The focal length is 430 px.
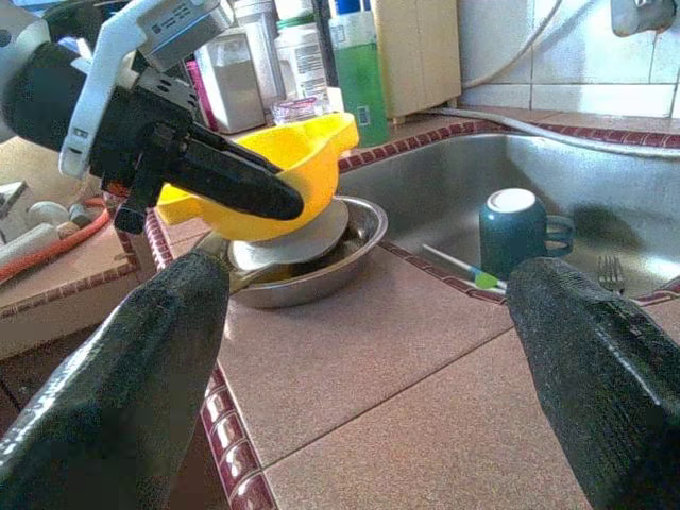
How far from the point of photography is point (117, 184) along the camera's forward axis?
0.206m

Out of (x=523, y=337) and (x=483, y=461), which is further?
(x=483, y=461)

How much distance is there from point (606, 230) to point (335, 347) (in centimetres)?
41.7

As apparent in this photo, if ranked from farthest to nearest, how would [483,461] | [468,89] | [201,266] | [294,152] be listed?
[468,89] > [294,152] > [483,461] > [201,266]

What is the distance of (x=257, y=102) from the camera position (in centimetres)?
89.6

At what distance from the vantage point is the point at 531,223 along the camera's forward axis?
47.9 centimetres

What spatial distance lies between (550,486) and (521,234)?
0.377 meters

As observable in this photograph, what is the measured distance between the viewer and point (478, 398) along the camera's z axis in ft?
0.603

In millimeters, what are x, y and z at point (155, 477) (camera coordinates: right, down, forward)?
(-28, 35, 65)

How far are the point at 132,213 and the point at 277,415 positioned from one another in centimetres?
11.6

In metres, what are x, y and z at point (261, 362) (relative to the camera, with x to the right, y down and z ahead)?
(-0.041, 0.062, 0.232)

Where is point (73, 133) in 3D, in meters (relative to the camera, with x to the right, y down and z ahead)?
(-0.116, -0.051, 0.187)

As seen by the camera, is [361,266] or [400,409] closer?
[400,409]

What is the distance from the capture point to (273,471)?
17.1 cm

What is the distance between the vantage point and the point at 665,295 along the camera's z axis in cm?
22.0

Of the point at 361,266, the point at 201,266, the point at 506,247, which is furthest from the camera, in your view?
the point at 506,247

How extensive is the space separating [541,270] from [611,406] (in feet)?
0.100

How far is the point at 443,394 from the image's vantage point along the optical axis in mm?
190

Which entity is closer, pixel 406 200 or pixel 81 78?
pixel 81 78

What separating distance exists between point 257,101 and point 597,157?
657 mm

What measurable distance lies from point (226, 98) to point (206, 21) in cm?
73.6

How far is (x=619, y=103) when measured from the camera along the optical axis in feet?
1.697

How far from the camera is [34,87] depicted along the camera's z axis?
0.187m
